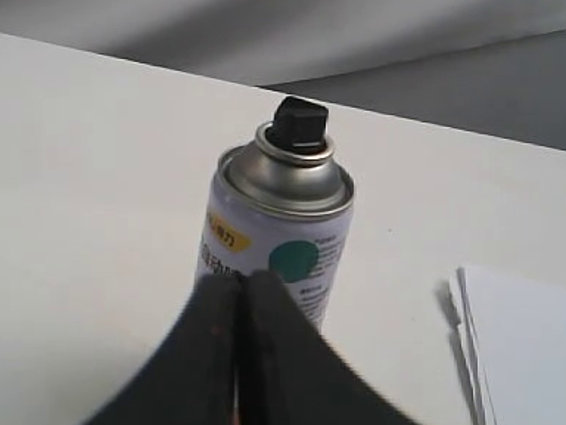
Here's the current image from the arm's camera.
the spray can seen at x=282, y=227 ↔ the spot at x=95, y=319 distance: 6.4 in
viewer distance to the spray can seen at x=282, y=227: 10.8 in
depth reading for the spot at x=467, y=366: 16.6 in
